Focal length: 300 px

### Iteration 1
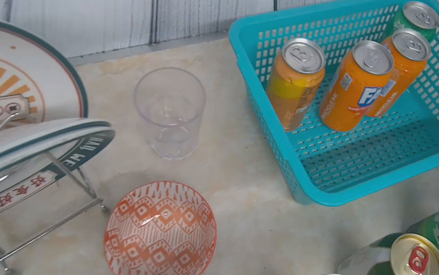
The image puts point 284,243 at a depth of 36.6 cm.
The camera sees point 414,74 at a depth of 39.4 cm.

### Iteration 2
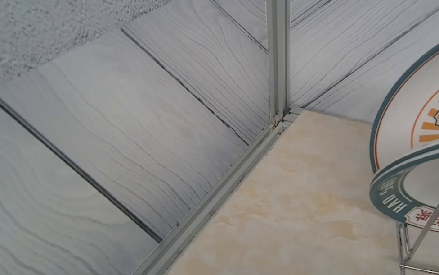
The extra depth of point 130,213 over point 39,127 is 9.7 cm.
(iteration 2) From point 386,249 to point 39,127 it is 36.1 cm.
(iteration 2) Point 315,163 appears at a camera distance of 43.5 cm.
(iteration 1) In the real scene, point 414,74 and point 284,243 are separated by 26.8 cm, point to point.
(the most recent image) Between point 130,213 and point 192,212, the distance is 9.5 cm.
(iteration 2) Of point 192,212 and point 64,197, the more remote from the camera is point 192,212.
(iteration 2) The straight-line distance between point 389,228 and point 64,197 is 35.2 cm.
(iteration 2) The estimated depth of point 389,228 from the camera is 33.3 cm.
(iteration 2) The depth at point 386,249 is 31.4 cm.
